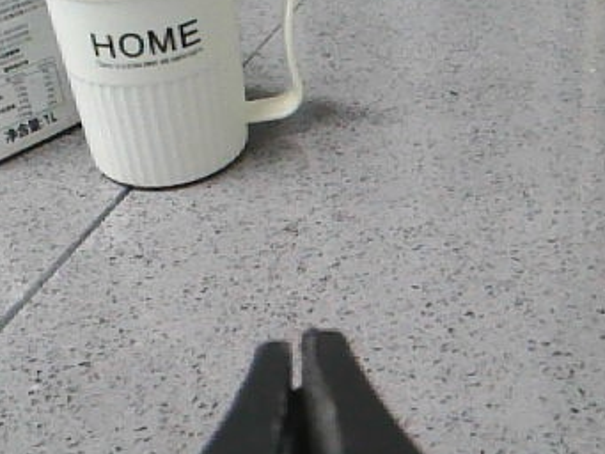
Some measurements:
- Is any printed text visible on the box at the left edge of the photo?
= Yes, there is printed text.
- Ranking point 307,9 and the cup at 160,54 by distance from the camera, which comes out farther?
= point 307,9
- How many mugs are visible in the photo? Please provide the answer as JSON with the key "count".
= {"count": 1}
- quick q: point 263,383 under 240 millimeters from the cam? (Y/N)
= Y
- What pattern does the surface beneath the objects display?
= The surface is grey and speckled with small dark flecks.
